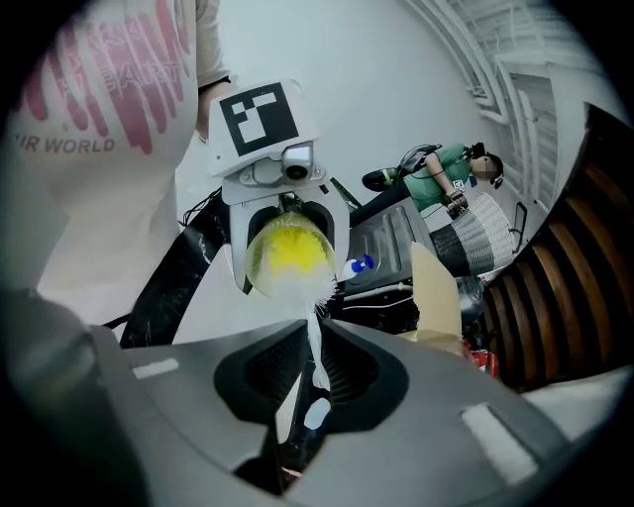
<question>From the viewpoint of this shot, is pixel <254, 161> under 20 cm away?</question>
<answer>yes</answer>
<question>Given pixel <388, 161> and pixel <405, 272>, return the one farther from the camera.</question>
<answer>pixel <388, 161></answer>
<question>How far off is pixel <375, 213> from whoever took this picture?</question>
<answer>97.3 cm</answer>
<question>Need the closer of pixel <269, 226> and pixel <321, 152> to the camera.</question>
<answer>pixel <269, 226></answer>
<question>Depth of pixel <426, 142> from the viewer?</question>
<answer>139.8 cm</answer>
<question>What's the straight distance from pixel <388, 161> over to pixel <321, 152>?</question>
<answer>90.1 cm</answer>
